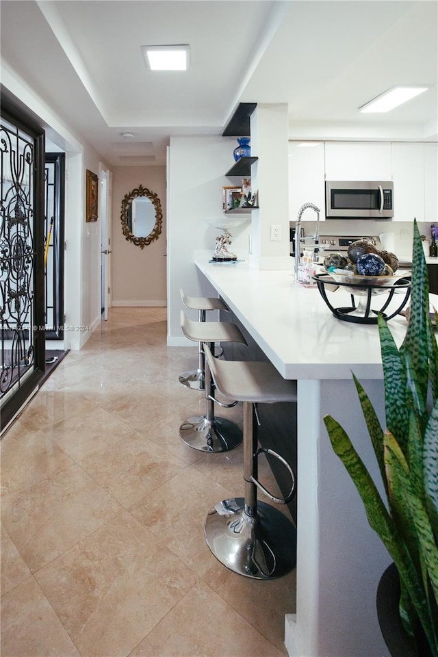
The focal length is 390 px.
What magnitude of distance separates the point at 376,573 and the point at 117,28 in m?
2.92

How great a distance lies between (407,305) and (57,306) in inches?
144

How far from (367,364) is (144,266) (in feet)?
20.8

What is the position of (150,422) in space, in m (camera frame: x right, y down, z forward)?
(-0.43, 0.60, 2.49)

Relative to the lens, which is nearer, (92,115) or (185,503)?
(185,503)

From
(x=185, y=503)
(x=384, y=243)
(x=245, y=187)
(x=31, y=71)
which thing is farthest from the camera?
(x=384, y=243)

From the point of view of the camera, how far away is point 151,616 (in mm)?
1178

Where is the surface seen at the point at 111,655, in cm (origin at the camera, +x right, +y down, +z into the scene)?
(-29, 89, 106)

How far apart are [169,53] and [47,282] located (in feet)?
8.63

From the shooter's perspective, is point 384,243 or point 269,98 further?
point 384,243

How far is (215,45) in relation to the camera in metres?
2.50

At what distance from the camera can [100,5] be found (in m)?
2.11

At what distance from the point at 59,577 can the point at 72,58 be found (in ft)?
9.30

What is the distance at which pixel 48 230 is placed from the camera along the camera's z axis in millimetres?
4082

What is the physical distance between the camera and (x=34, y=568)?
135cm

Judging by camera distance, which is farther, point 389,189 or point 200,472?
point 389,189

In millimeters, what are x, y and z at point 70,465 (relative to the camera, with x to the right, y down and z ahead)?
(-759, 700, 1989)

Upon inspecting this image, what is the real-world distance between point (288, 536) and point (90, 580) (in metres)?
0.73

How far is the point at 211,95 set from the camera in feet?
11.0

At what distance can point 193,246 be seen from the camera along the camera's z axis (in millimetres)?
4363

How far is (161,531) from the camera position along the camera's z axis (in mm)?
1537

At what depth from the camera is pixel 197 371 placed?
3441 mm

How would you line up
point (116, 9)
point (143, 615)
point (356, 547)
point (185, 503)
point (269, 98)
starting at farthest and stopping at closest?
1. point (269, 98)
2. point (116, 9)
3. point (185, 503)
4. point (143, 615)
5. point (356, 547)
